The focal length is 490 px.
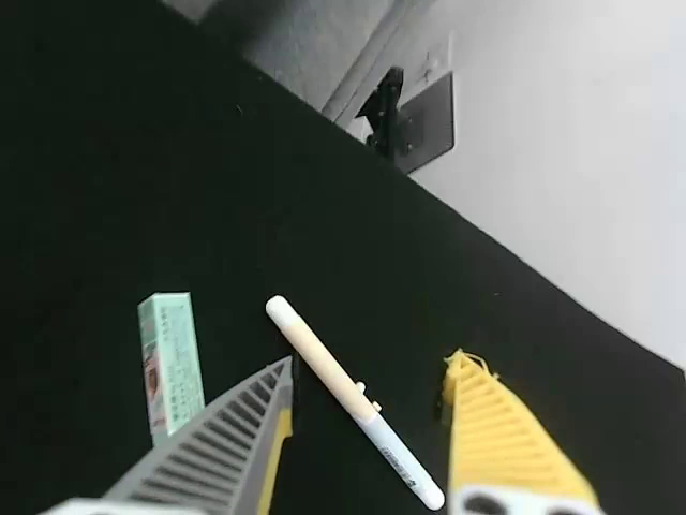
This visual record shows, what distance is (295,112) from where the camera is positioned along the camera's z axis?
31.1 cm

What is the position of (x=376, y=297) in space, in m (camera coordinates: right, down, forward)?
(0.028, 0.028, 0.303)

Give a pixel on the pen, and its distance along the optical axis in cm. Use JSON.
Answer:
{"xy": [345, 390], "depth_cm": 25.0}

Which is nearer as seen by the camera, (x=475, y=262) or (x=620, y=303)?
(x=475, y=262)

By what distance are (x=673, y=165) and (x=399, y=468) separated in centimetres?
67.6

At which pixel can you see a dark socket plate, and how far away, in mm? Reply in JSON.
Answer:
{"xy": [417, 119], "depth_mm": 1192}

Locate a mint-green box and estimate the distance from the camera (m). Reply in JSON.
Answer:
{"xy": [173, 364], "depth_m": 0.204}

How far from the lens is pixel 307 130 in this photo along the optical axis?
312 mm

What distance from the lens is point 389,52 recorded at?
1.494ft

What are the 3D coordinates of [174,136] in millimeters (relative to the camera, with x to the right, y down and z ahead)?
(-80, -58, 248)

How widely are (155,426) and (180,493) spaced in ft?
0.431

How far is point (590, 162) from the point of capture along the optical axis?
2.652 ft

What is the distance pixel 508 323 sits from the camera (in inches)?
15.29

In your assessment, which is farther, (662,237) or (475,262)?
(662,237)

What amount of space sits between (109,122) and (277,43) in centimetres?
23.3

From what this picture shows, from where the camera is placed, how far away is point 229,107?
27.8cm

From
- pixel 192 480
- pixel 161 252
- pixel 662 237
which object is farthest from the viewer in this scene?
pixel 662 237

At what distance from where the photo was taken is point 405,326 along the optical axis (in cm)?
31.1

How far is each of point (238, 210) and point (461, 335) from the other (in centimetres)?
18.5

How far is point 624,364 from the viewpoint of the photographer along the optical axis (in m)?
0.501
